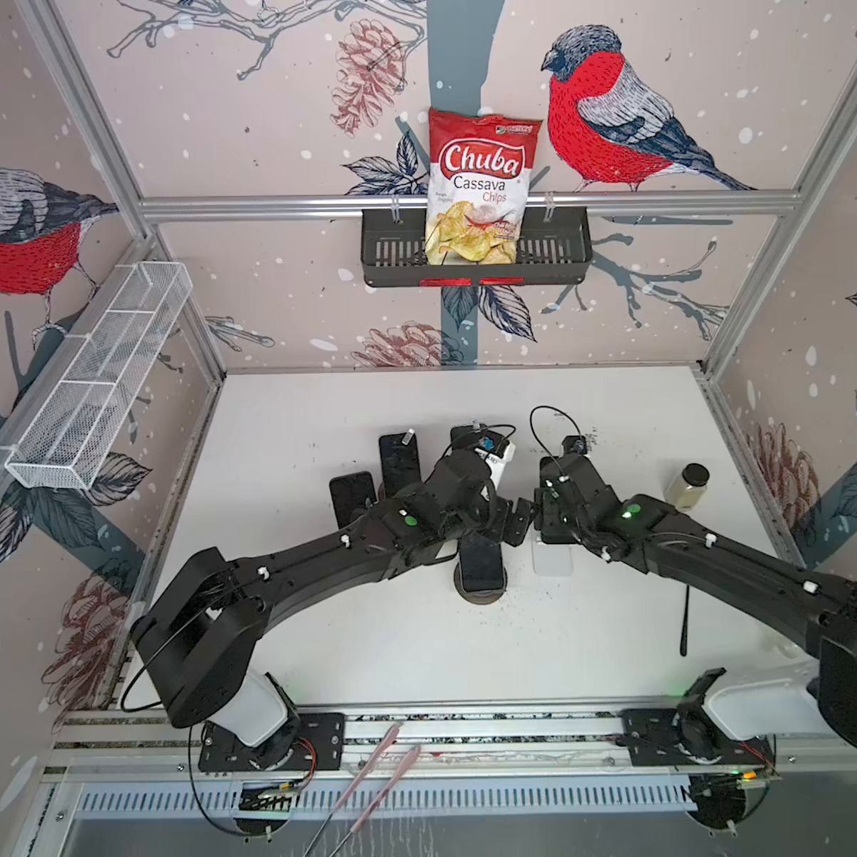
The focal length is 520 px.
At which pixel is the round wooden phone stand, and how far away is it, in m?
(481, 598), 0.876 m
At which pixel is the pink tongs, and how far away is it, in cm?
(375, 759), 72.3 cm
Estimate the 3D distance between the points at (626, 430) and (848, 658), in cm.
73.1
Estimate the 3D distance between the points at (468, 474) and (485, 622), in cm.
36.0
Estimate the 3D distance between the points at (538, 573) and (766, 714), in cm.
39.7
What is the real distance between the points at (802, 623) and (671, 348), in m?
0.883
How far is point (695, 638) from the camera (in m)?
0.839
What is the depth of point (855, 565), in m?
0.840
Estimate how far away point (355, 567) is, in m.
0.534
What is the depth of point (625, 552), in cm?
59.8
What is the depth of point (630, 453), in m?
1.083
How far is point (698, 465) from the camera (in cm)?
93.3
